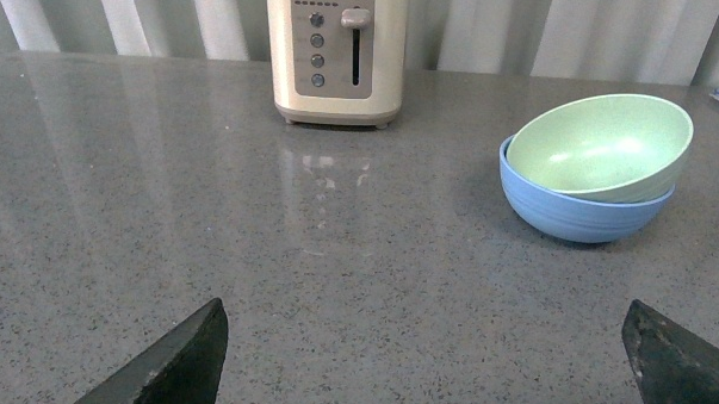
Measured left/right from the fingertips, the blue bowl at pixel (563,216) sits 12.8 cm right.
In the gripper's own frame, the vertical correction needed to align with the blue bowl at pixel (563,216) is 10.4 cm down.
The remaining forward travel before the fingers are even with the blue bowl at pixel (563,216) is 22.3 cm.
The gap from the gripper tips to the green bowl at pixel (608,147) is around 38.6 cm.
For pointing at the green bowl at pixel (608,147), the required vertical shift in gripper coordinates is down.
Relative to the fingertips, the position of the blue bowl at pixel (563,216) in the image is higher.
